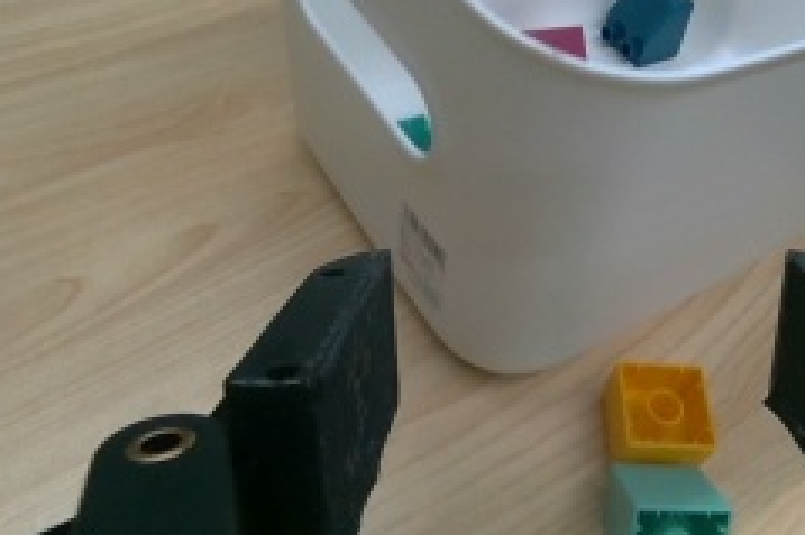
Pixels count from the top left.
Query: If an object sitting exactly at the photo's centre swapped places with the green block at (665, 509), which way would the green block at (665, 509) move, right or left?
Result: left
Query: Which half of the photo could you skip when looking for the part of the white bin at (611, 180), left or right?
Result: left
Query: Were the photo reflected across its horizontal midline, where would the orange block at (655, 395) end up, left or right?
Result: right
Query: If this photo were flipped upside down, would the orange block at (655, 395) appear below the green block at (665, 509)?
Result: yes
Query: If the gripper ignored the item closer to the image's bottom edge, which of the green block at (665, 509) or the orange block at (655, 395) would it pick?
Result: the orange block
